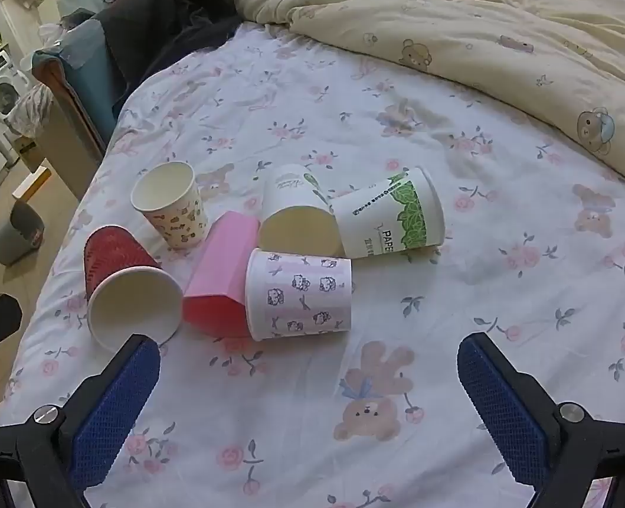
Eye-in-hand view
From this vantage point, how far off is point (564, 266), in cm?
Approximately 25.8 cm

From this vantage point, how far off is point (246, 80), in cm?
Approximately 57.8 cm

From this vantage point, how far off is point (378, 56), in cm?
Approximately 53.9 cm

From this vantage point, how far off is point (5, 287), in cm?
Approximately 113.7 cm

